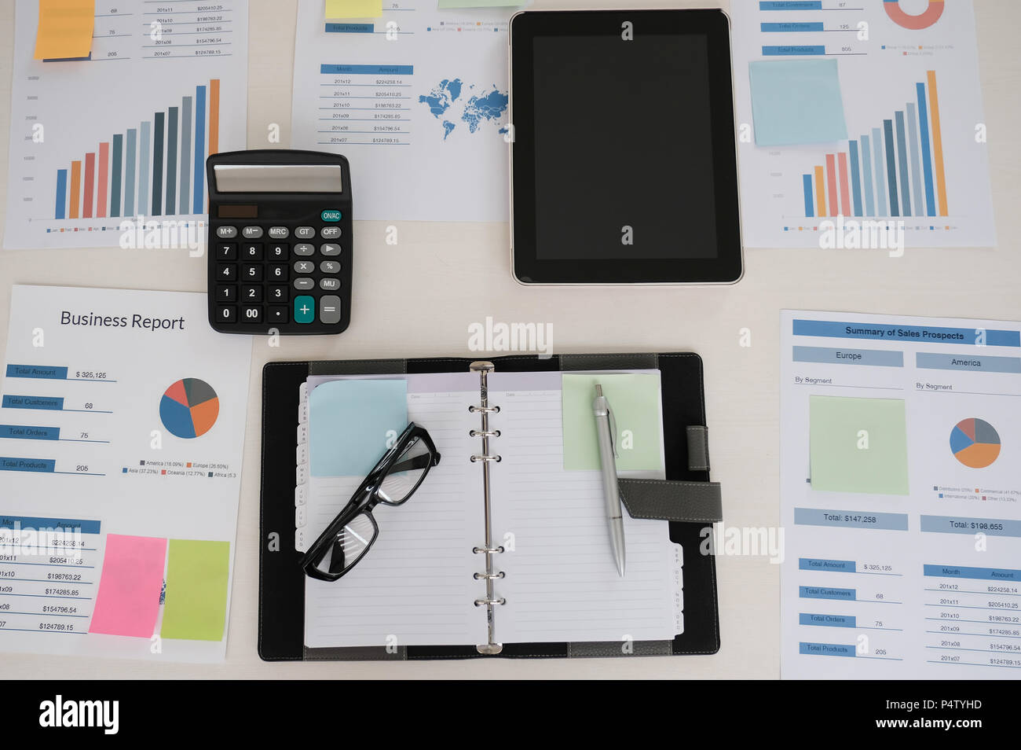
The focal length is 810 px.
Prompt: Report the depth value at the eyeglasses.
1) 226cm
2) 60cm
3) 438cm
4) 117cm
Response: 2

Prompt: So how far away from us is the lined notebook page seen at (411, 542) in this picture?
1) 62cm
2) 132cm
3) 603cm
4) 282cm
Response: 1

Prompt: Roughly how far is the eyeglasses seen at (367, 498) from the metal ring binder seen at (488, 507) in the actual scene?
1) 28cm
2) 49cm
3) 16cm
4) 9cm
Response: 4

Prompt: What's the depth of the black calculator seen at (279, 241) in this frame?
1) 34cm
2) 9cm
3) 18cm
4) 64cm
Response: 4

Prompt: Tell me if the pink sticky note seen at (129, 586) is beyond 30cm from the camera.
1) Yes
2) No
Response: 1

Prompt: Find the depth of the metal ring binder seen at (488, 507).
1) 205cm
2) 113cm
3) 62cm
Response: 3

Prompt: From the camera, how far is the silver pen seen at (609, 476)?
1) 61cm
2) 29cm
Response: 1

Prompt: From the black calculator seen at (279, 241), how far is the lined notebook page seen at (411, 542)?
1) 26cm
2) 7cm
3) 14cm
4) 4cm
Response: 1

